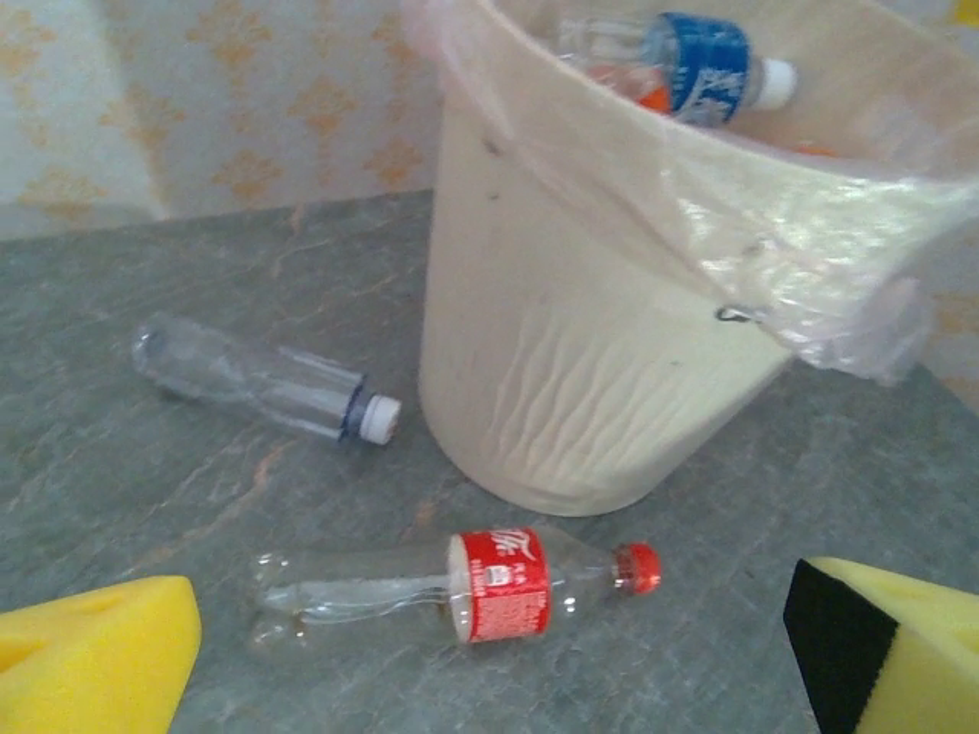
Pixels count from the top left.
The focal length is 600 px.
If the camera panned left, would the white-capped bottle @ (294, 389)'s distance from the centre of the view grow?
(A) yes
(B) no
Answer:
B
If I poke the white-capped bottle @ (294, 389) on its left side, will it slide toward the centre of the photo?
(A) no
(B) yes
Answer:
B
